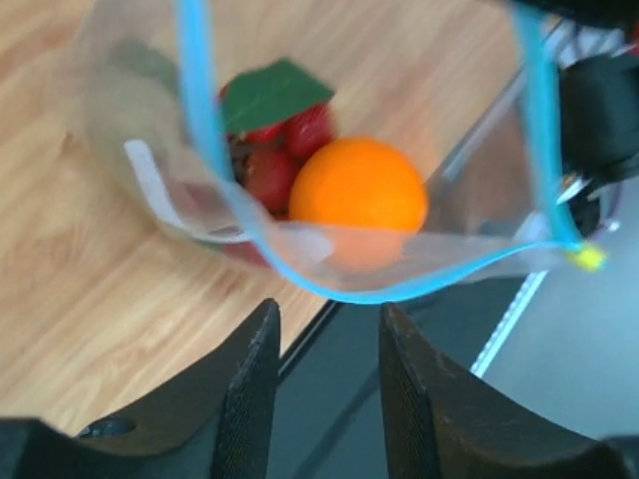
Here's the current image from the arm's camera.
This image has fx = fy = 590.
The left-right offset of the green leaf @ (267, 95) with respect to the end effector is 0.034 m left.
Along the camera's viewing axis, the orange @ (357, 184) is 0.303 m out.
To reach the orange @ (357, 184), the hand has to go right.
